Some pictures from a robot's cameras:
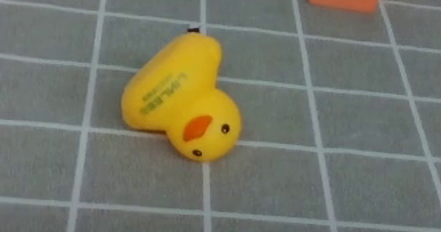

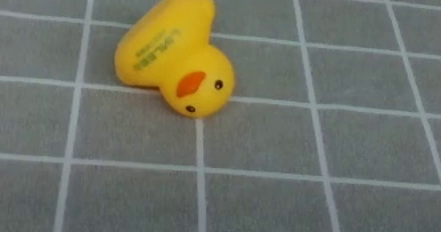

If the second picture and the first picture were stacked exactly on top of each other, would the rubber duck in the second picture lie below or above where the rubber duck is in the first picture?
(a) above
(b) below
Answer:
(a) above
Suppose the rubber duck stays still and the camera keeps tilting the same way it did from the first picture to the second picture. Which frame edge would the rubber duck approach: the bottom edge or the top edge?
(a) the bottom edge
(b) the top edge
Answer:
(b) the top edge
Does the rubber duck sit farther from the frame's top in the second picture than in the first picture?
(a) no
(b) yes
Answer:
(a) no
